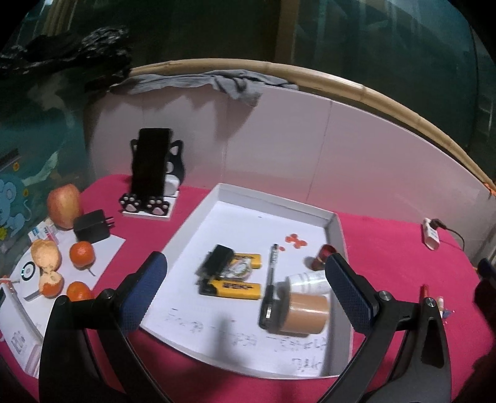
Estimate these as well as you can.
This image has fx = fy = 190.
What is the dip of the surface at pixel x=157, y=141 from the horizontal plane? 58 deg
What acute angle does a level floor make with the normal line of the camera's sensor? 34 deg
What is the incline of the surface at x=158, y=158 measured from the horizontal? 57 deg
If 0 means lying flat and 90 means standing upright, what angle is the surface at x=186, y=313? 0 deg
